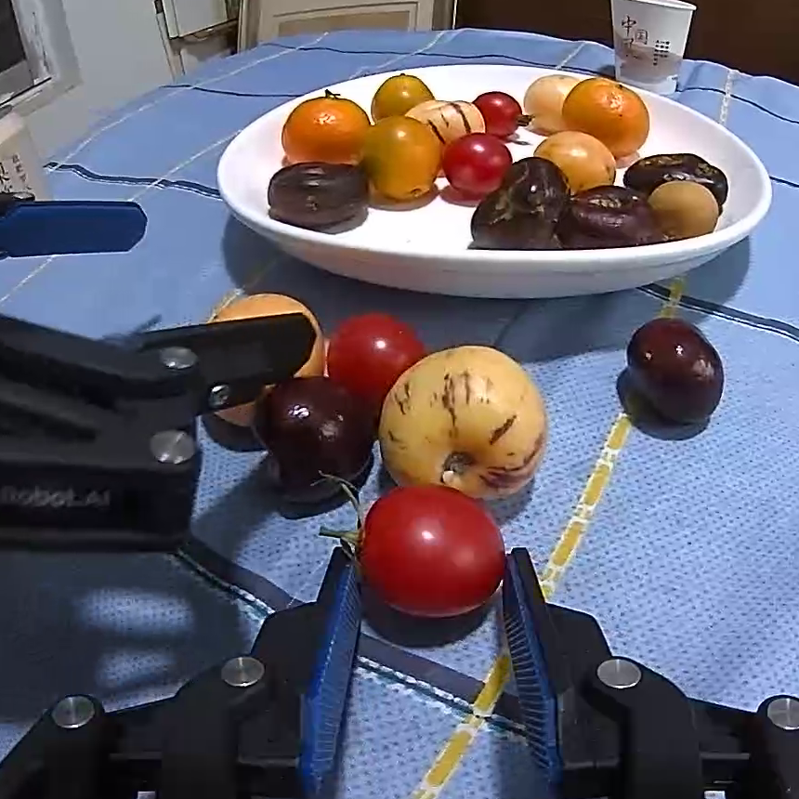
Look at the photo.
Suppose something hits the streaked yellow fruit at [463, 420] on the side opposite the paper cup at [648, 41]. Does the streaked yellow fruit at [463, 420] move left or right in the image?
Right.

After a quarter turn clockwise of the image, which of the streaked yellow fruit at [463, 420] or the paper cup at [648, 41] lies closer to the left edge?
The streaked yellow fruit.

If someone looked at this image through the back of the sheet, on which side of the streaked yellow fruit at [463, 420] would they see the paper cup at [648, 41], left or right?
Left.

If both were the same real size, which would look bigger in the photo: the streaked yellow fruit at [463, 420] or the paper cup at [648, 41]?
The streaked yellow fruit.

A robot reported the small red tomato at [432, 550] as the more distant object compared with the paper cup at [648, 41]. Was that report accurate?
No.

